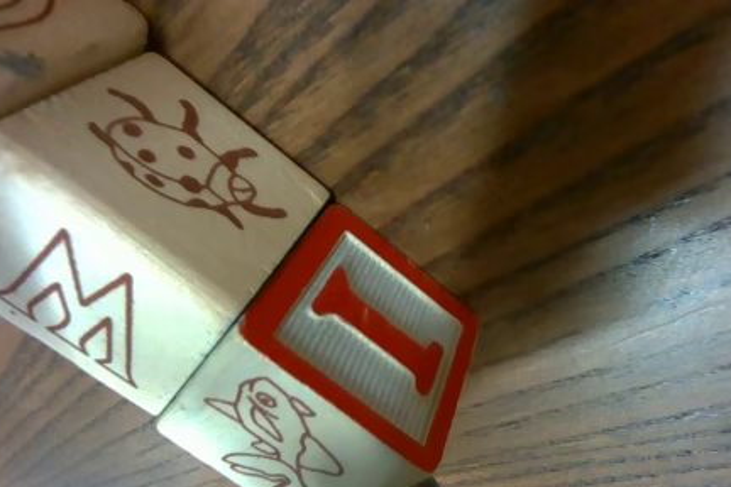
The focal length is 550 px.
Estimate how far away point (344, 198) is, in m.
0.081
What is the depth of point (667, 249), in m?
0.072
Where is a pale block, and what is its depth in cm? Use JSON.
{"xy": [141, 210], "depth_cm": 5.8}
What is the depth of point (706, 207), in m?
0.067
